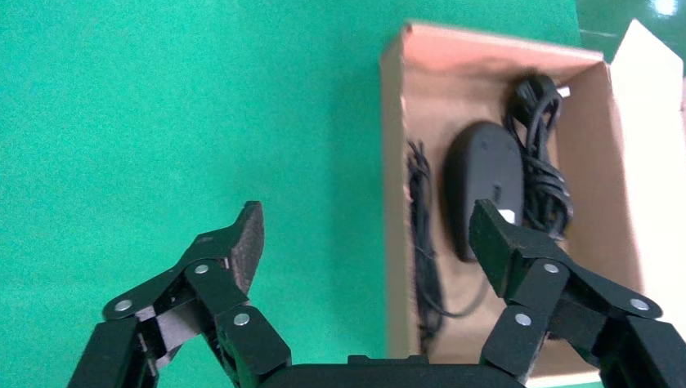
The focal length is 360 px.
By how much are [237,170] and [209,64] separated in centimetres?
7.8

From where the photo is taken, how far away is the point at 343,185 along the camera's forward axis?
26.2 centimetres

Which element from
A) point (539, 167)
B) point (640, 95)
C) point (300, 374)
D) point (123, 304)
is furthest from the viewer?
point (640, 95)

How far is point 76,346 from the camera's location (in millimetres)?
203

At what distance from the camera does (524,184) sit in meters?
0.285

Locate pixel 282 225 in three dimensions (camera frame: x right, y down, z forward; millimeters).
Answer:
(-42, 21, 246)

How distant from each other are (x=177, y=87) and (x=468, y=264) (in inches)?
9.80

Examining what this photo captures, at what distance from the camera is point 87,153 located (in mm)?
220

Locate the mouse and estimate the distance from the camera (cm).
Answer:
(484,181), 26.5 cm

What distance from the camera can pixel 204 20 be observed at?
0.253m

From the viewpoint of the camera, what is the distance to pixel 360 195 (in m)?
0.264

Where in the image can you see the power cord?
[544,173]

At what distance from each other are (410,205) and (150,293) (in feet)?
0.654

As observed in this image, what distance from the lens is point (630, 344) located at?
8.4 centimetres

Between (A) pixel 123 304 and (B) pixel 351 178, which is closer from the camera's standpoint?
(A) pixel 123 304

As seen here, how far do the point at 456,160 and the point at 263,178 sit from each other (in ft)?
0.473

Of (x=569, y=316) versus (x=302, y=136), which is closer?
(x=569, y=316)

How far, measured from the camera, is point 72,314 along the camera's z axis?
205mm

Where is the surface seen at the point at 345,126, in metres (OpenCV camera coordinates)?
(0.002, -0.051, 0.269)
